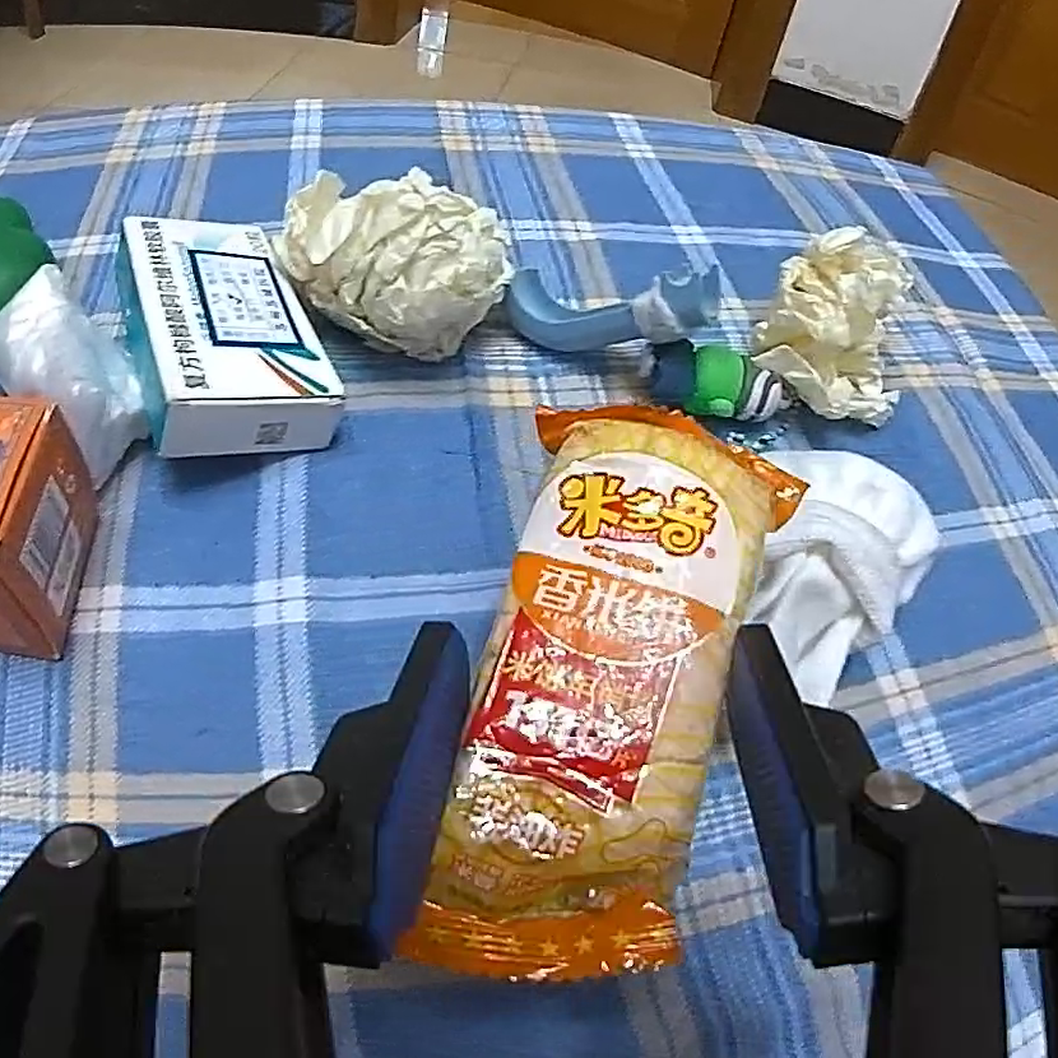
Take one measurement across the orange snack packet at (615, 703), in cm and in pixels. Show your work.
Real size ≈ 3.5 cm
Edges: (480, 669), (714, 729)
Apparent size = √((714 − 480)² + (729 − 669)²) = 242 px
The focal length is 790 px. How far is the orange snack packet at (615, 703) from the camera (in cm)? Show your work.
Depth = focal length × real size / apparent size = 790 × 3.5 / 242 = 11.4 cm
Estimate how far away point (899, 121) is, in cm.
166.7
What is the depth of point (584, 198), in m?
0.310
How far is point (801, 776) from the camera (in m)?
0.082
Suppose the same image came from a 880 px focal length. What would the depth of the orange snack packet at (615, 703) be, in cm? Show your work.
Depth = focal length × real size / apparent size = 880 × 3.5 / 242 = 12.7 cm
